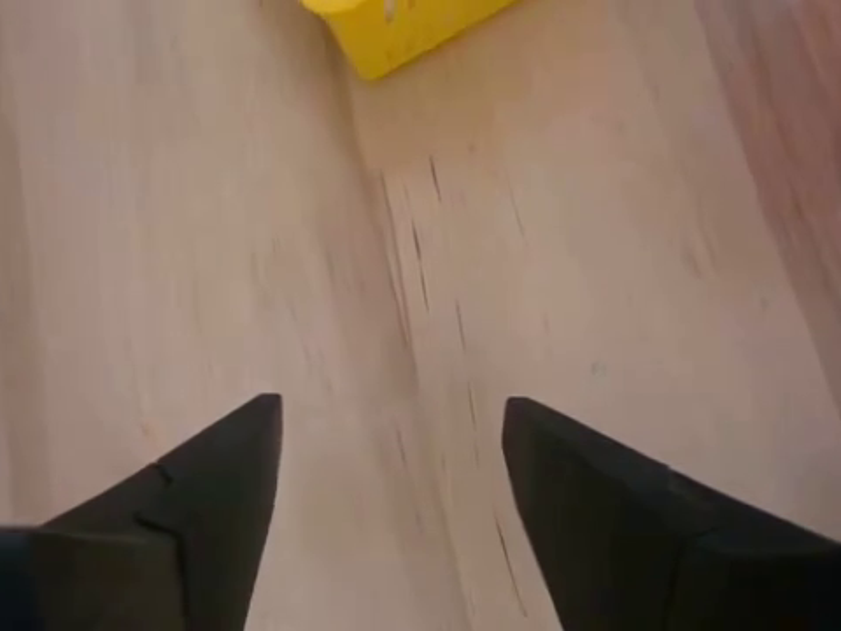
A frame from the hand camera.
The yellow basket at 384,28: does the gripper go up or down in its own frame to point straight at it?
To aim directly at the yellow basket at 384,28, the end effector must shift, in its own frame, up.
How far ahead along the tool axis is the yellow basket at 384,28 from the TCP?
The forward distance from the fingertips along the gripper's pointing direction to the yellow basket at 384,28 is 92 millimetres.
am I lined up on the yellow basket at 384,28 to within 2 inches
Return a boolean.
false
